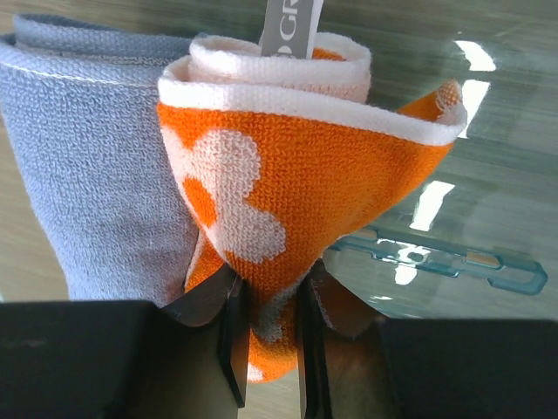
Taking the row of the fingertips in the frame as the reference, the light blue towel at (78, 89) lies above it.
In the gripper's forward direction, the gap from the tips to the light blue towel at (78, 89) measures 12 mm.
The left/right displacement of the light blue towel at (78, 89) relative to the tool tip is 59 mm to the left.
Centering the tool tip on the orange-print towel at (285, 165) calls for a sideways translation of 4 mm to the right.
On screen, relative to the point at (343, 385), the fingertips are higher.
